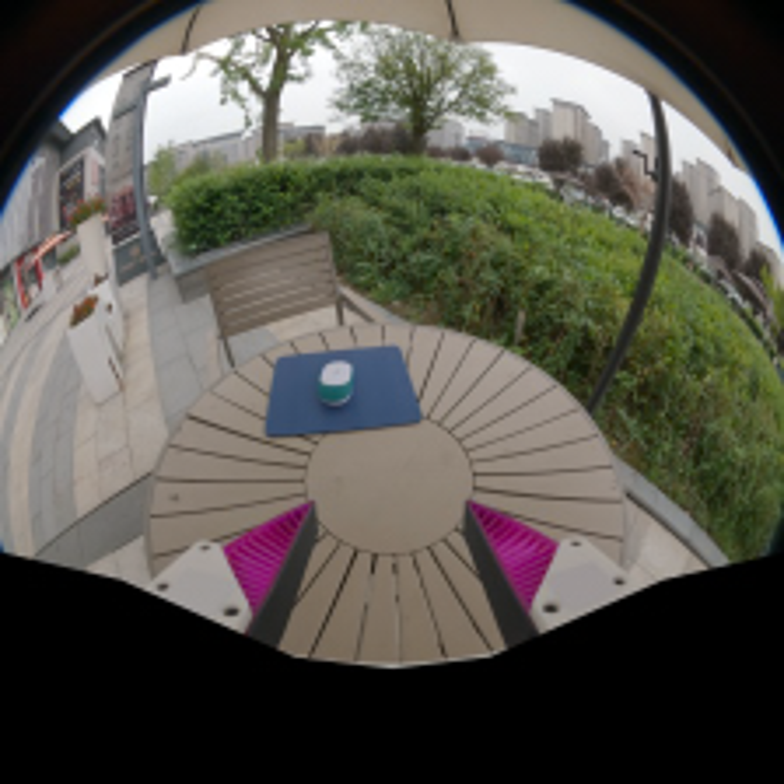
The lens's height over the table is 0.378m.
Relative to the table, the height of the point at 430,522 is 0.000m.
